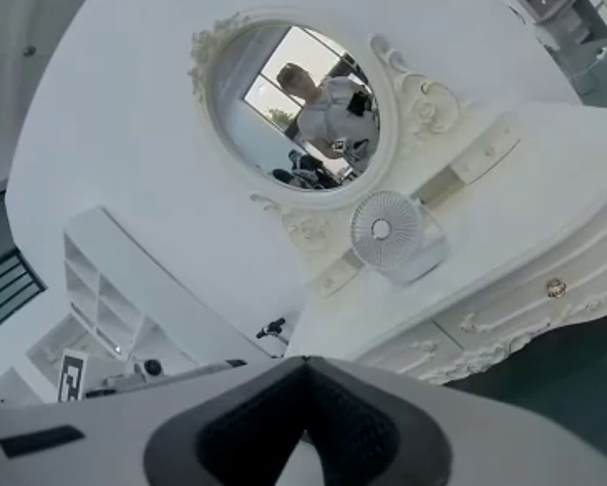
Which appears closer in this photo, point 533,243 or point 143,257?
point 533,243

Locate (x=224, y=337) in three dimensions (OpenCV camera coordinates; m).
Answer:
(-0.418, 0.499, 1.256)

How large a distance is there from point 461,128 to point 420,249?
0.377 metres

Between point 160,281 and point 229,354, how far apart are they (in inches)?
20.52

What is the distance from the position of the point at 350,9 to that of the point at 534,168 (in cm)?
57.9

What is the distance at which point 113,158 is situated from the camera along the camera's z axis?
3.268 ft

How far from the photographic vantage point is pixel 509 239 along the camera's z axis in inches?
12.51

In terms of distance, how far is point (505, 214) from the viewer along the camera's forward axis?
0.361m

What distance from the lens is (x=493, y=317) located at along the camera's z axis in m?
0.362

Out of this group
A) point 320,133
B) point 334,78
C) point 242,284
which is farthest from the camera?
point 242,284

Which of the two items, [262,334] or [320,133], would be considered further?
[262,334]

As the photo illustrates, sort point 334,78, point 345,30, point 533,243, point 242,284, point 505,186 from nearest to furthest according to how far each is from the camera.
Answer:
1. point 533,243
2. point 505,186
3. point 345,30
4. point 334,78
5. point 242,284

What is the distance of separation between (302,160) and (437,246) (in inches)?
19.94

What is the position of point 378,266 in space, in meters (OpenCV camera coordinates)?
(0.141, 0.044, 0.457)

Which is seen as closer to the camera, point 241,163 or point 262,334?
point 241,163

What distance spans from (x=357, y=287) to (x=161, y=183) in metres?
0.895

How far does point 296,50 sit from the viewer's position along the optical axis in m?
0.612

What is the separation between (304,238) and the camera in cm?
86.1

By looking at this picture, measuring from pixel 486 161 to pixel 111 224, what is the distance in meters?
1.605

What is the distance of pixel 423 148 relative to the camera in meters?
0.611

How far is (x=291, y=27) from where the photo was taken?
22.59 inches

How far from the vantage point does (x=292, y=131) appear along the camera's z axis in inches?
29.15

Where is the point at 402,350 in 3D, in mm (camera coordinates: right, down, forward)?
(195, 216, 457)
